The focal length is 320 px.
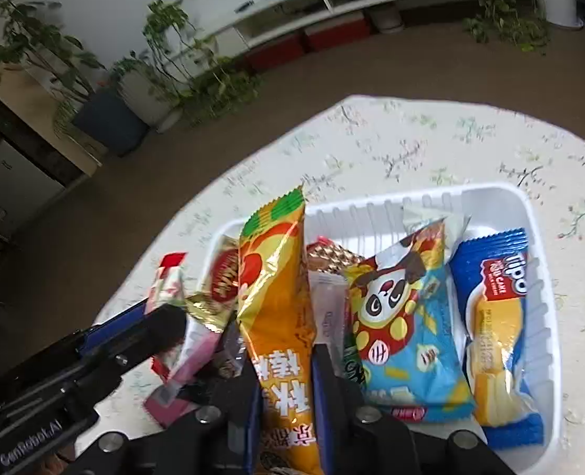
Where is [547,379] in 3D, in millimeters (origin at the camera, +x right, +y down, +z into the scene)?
(147, 75, 128)

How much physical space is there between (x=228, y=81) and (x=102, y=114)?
0.983 m

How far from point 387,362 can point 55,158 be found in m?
3.411

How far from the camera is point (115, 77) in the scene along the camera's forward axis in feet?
5.480

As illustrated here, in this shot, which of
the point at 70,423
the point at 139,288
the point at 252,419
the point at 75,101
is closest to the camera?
the point at 252,419

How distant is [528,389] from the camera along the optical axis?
5.13 inches

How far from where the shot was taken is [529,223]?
172 mm

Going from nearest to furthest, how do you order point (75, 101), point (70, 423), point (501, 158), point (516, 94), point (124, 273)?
point (70, 423) < point (501, 158) < point (516, 94) < point (124, 273) < point (75, 101)

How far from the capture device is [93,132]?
78.60 inches

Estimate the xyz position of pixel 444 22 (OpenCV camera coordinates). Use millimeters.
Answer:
(885, -1298, 1436)

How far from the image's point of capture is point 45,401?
0.097 metres

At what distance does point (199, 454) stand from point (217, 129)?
1.800 metres

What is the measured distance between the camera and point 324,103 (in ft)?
4.469

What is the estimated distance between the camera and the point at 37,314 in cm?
178.5

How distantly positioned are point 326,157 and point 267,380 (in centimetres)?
29.2

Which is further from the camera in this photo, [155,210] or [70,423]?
[155,210]

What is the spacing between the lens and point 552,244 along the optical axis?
186mm

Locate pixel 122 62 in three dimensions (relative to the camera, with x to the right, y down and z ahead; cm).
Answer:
(-106.2, -115.4, 163.1)

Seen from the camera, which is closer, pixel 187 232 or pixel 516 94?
pixel 187 232

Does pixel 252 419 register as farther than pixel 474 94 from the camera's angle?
No

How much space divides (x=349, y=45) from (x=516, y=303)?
1897 mm

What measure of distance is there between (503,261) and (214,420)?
186mm

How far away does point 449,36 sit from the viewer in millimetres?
1322
